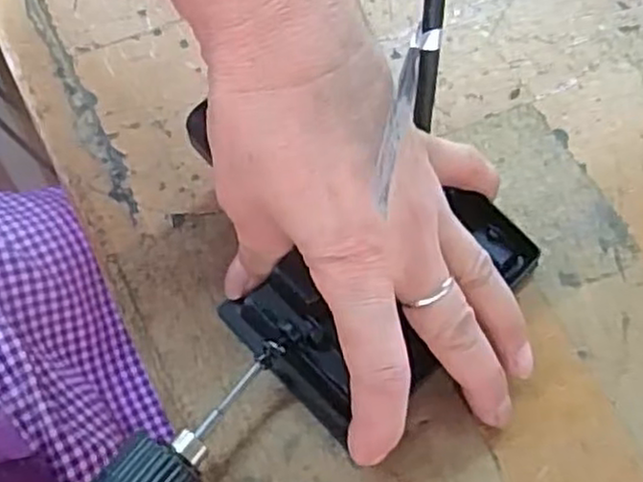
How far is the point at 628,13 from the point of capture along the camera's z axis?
1.206 ft

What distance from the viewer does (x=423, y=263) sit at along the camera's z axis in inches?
9.32

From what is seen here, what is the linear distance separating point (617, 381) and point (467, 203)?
3.59 inches

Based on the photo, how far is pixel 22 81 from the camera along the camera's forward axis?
0.31m

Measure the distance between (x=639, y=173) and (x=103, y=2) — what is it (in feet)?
0.85

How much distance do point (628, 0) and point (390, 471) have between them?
0.867ft

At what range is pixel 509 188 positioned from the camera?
0.32 metres

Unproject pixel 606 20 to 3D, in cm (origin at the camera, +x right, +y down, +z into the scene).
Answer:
(14.1, -11.0, 36.4)

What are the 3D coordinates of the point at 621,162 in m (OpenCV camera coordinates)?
(0.133, -0.035, 0.330)

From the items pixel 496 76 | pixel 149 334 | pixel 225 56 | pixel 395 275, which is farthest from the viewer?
pixel 496 76

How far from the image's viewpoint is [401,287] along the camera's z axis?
23.7cm

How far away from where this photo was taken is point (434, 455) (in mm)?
271

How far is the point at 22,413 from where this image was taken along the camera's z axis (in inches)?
17.87

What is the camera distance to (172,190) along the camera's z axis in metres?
0.30

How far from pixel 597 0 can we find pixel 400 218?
21.7cm

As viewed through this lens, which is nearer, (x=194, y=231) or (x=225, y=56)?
(x=225, y=56)

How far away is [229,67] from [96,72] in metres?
0.14

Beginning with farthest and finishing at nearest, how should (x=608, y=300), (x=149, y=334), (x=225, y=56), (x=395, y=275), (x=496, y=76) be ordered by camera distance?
(x=496, y=76), (x=608, y=300), (x=149, y=334), (x=395, y=275), (x=225, y=56)

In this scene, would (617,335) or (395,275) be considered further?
(617,335)

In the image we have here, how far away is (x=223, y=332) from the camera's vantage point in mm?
280

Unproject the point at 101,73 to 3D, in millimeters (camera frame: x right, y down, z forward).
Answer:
(-101, -76, 318)

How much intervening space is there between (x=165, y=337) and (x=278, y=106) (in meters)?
0.12

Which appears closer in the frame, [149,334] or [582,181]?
[149,334]
